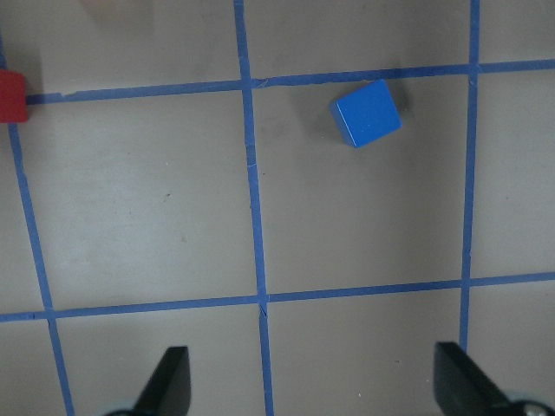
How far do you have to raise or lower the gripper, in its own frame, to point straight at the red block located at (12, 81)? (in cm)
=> Up: 15.4 centimeters
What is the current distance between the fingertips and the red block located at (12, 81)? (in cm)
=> Roughly 39.6 centimeters
